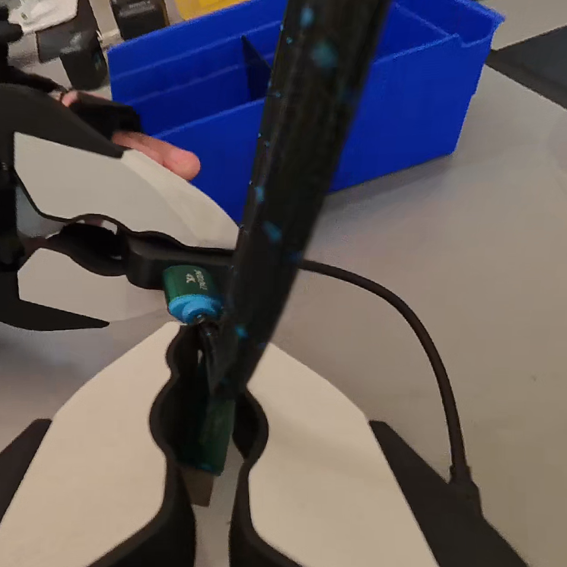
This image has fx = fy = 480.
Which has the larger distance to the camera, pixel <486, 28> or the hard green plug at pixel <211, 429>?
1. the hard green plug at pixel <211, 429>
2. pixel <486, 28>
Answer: 2. pixel <486, 28>
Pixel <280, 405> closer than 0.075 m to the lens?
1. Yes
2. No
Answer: 2. No
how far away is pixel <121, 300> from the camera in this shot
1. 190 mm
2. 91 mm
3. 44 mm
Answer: 1. 190 mm
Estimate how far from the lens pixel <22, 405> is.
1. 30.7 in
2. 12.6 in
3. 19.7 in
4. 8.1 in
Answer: 2. 12.6 in
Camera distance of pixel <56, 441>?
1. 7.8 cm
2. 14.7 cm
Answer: 1. 7.8 cm
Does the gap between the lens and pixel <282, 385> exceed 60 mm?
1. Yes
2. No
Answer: 1. Yes
